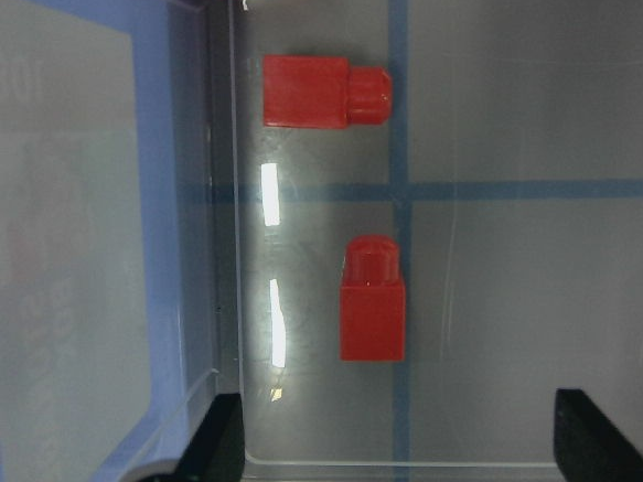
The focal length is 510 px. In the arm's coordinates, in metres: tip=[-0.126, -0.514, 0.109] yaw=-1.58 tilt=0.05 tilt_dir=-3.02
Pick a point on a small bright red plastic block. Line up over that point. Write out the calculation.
Small bright red plastic block: pixel (373, 300)
Going straight down, the gripper lands at: (382, 313)
Error right in the image ≈ -0.004 m
Error up in the image ≈ 0.006 m
Image right, in the arm's axes = (cos(yaw), sin(yaw)) = (cos(-1.58), sin(-1.58)) = (-0.009, -1.000)
Image up, in the arm's axes = (-sin(yaw), cos(yaw)) = (1.000, -0.009)
Move = error right · image right + error up · image up = -0.004 · (-0.009, -1.000) + 0.006 · (1.000, -0.009) = (0.006, 0.004) m
Target = tip + move = (-0.126, -0.514) + (0.006, 0.004) = (-0.120, -0.510) m
Distance to move = √(0.006² + 0.004²) = 0.007 m
Lined up before the move (within 0.02 m)? 0.007 < 0.02, so yes
